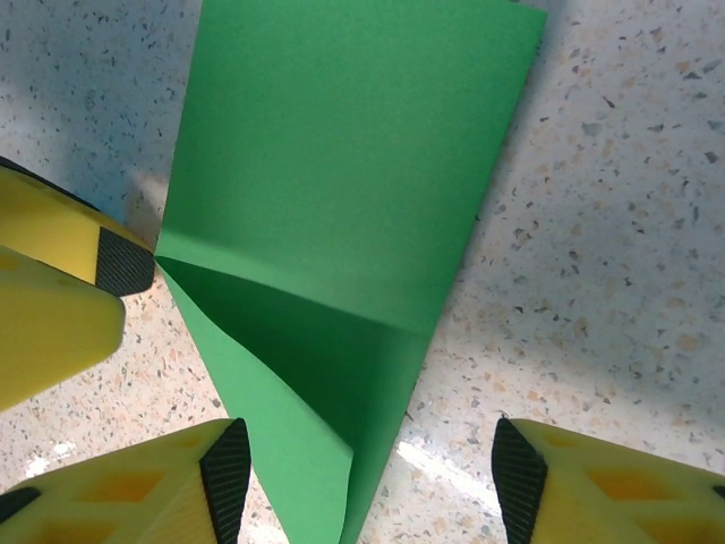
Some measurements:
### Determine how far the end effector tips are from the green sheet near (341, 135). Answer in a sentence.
From the end effector fingertips to the green sheet near (341, 135) it is 9.0 centimeters.

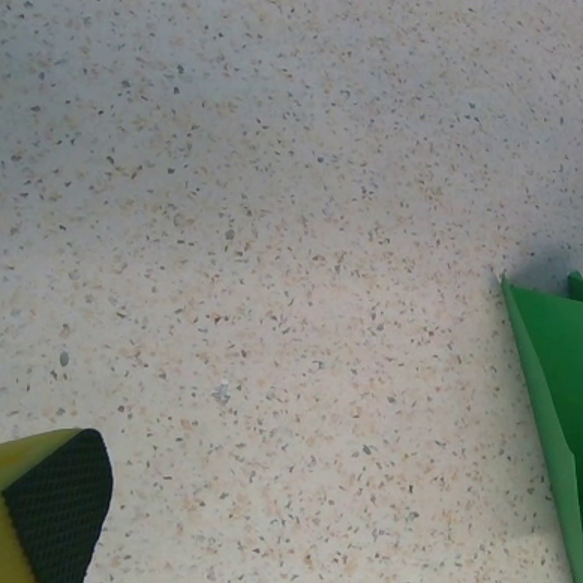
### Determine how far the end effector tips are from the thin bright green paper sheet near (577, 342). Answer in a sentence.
From the end effector fingertips to the thin bright green paper sheet near (577, 342) it is 22.6 centimeters.

